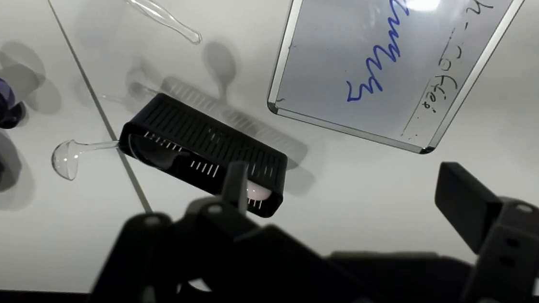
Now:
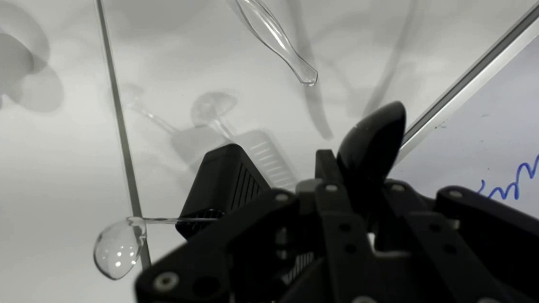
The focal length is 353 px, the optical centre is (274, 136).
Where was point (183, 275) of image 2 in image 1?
on the gripper
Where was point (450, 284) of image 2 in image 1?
on the gripper
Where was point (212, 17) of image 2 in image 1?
[126, 14]
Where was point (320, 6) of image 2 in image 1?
out of view
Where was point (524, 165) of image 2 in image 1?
[369, 60]
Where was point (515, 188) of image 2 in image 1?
[375, 82]
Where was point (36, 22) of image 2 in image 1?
[33, 51]
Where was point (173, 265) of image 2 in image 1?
on the gripper
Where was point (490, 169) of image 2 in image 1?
[347, 70]
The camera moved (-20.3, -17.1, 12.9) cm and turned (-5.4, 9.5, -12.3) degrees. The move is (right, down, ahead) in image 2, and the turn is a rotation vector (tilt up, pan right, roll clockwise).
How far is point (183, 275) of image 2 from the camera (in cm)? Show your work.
In image 1: it moves with the camera, so can't triangulate
Depth: about 8.6 cm
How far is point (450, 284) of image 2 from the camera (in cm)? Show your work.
In image 1: it moves with the camera, so can't triangulate
Depth: about 7.6 cm
